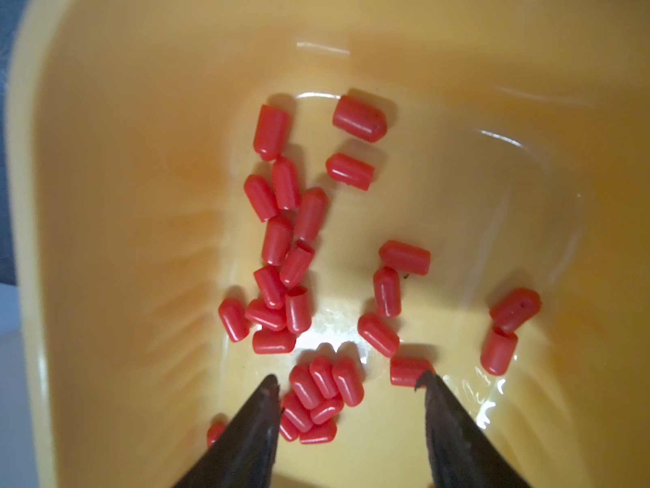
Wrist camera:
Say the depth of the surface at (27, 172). around 6.1 centimetres
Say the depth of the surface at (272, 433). around 9.7 centimetres
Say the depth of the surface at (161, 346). around 11.0 centimetres
